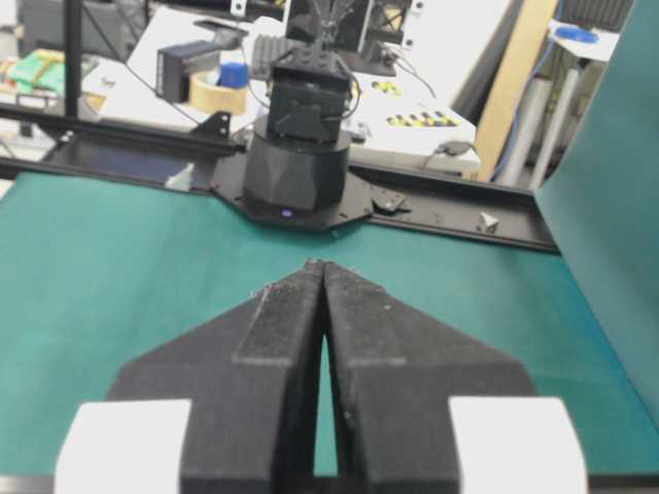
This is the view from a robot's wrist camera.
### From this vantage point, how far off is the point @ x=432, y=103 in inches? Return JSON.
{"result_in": 54.2}

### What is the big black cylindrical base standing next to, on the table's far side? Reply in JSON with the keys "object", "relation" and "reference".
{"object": "black cylindrical base", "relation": "next to", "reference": "green work surface"}

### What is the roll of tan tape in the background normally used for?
It is normally used for sticking things together or sealing packages.

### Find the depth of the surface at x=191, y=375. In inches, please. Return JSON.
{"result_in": 3.3}

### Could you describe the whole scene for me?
A black two-fingered gripper with white patches at its outer edges reaches over an empty green work surface. At the far side stands a black robot-like base mounted by a dark metal rail, and a teal panel rises on the right. Behind it is a cluttered workspace with tape, cables and assorted equipment.

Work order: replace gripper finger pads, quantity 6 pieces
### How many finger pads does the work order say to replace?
The work order says to replace 6 pieces.

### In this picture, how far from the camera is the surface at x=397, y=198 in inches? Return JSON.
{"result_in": 35.8}

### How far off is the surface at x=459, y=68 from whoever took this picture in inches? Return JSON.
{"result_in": 82.9}

